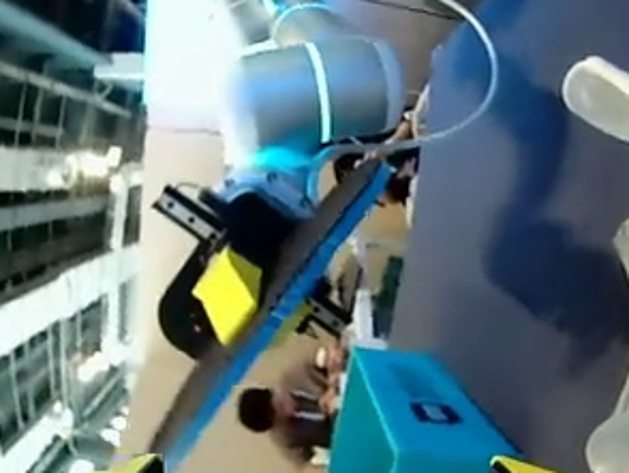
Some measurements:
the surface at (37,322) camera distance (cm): 453
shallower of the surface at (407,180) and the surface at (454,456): surface at (454,456)
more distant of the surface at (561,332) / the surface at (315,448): surface at (315,448)
